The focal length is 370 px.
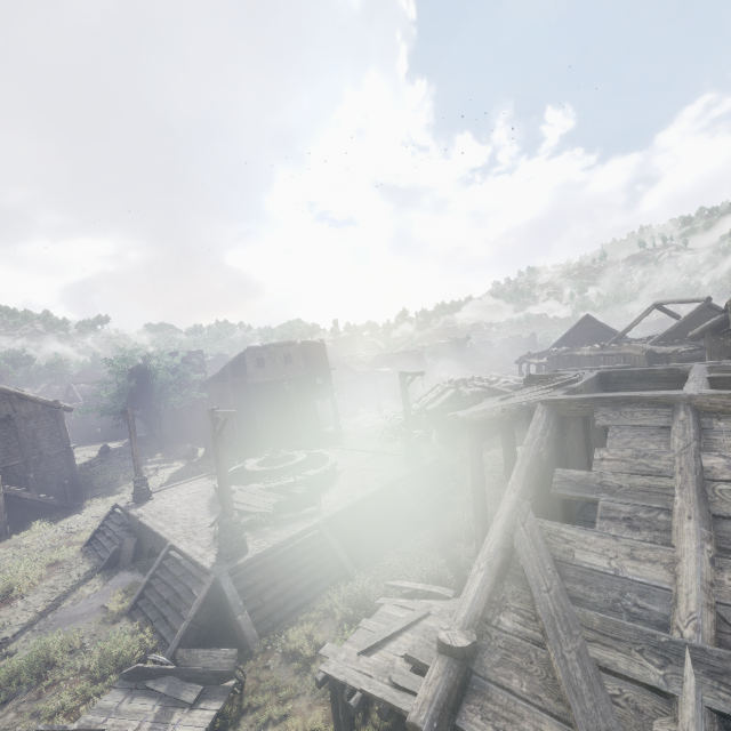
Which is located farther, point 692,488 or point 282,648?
point 282,648

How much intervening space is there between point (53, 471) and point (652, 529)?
32712mm

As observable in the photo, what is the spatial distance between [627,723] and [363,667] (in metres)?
4.57

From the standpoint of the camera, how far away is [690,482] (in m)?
5.52

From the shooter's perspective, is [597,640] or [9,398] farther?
[9,398]

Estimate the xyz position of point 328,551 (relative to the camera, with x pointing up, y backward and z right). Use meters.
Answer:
(-6.47, -12.74, -1.29)

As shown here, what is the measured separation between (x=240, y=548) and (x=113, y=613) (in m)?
4.91

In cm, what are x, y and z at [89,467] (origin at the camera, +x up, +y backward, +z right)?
(-910, -3253, -2455)

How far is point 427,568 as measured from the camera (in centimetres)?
1160

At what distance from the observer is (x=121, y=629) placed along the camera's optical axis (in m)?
11.2

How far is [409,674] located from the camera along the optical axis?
6.30 meters

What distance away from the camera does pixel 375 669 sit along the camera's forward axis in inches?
265

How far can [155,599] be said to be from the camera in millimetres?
11781

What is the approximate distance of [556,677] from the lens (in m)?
4.38

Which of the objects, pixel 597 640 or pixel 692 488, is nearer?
pixel 597 640

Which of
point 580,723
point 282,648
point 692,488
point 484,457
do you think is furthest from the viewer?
point 484,457

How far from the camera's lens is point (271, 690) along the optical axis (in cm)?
841

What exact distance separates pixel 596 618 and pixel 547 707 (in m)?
1.21

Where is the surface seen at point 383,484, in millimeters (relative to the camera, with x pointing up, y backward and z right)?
(-5271, -16141, 782)

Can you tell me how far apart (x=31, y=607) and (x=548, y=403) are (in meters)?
18.7

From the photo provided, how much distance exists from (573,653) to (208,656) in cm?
771

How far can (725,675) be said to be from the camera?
12.3ft

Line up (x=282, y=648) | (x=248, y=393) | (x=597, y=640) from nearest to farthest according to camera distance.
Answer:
(x=597, y=640)
(x=282, y=648)
(x=248, y=393)
